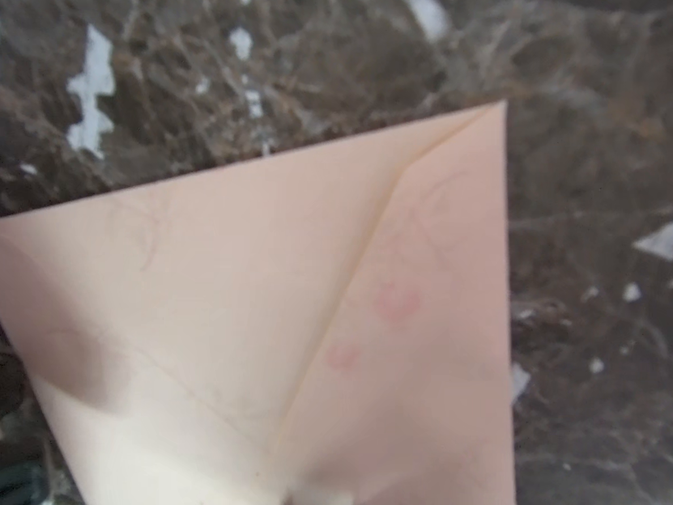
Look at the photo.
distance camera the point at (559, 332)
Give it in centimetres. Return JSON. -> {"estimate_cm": 7.4}
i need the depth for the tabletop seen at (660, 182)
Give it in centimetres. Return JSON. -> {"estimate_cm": 6.6}
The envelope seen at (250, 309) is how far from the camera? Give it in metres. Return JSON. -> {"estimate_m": 0.077}
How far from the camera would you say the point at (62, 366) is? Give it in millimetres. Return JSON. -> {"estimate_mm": 87}
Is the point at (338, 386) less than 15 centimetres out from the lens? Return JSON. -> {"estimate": true}
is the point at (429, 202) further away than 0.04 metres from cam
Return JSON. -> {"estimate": true}
